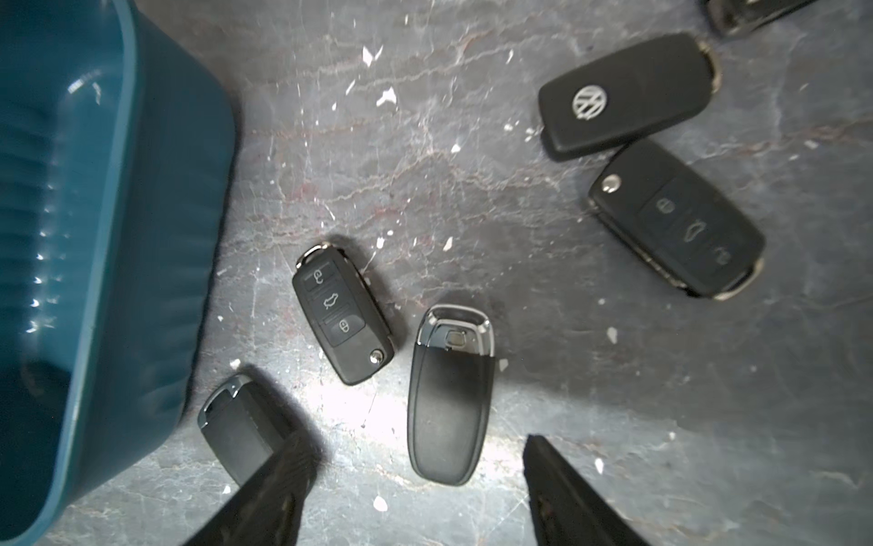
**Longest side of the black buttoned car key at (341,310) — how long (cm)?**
6.9

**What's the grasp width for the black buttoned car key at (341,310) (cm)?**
3.3

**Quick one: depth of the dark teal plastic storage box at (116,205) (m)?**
0.120

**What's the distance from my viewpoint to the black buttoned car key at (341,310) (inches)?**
6.0

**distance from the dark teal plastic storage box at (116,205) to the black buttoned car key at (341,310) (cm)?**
9.6

